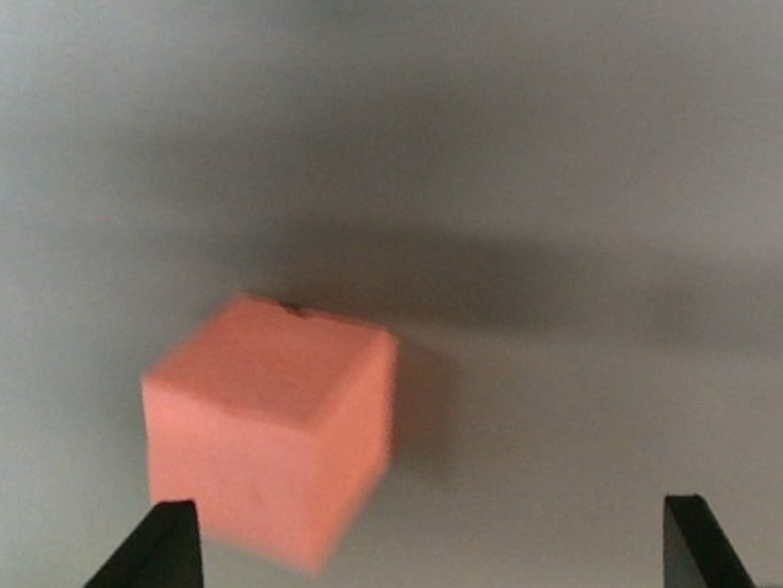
Query: How much more must the gripper move forward for its fingers to be level with the orange block?
Result: Approximately 0.070m
Query: Check: the orange block lies to the left of the end effector? True or false?
Result: True
